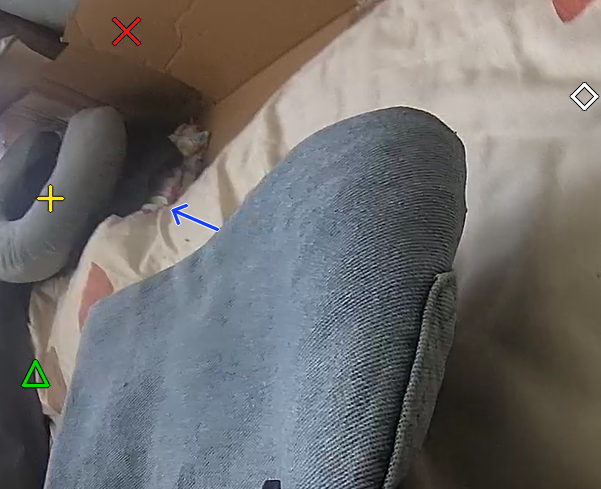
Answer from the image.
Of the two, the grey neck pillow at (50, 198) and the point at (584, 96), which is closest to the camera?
The point at (584, 96).

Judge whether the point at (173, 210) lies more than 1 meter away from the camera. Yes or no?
No.

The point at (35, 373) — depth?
0.737 meters.

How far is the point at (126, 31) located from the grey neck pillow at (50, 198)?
0.220 meters.

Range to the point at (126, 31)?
0.615 meters.

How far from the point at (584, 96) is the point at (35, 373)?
0.757 meters.

